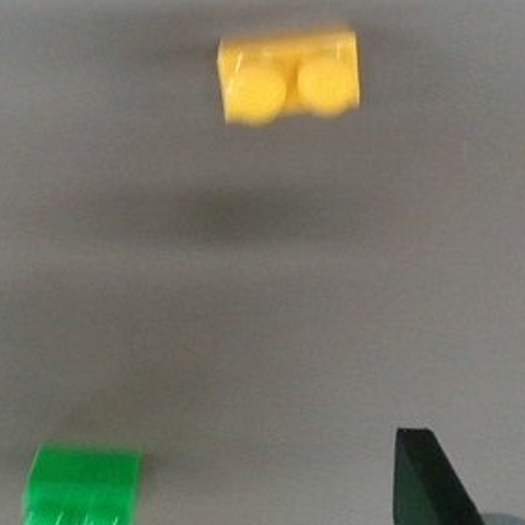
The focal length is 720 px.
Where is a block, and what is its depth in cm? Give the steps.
Position in the image: (302, 71)
Opposite edges: (219, 84), (358, 68)
Apparent size = √((358 − 219)² + (84 − 68)²) = 140 px
Real size ≈ 6.3 cm
Depth = focal length × real size / apparent size = 720 × 6.3 / 140 = 32.4 cm
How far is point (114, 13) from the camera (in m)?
0.353
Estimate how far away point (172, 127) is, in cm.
37.4
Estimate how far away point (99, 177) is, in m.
0.383
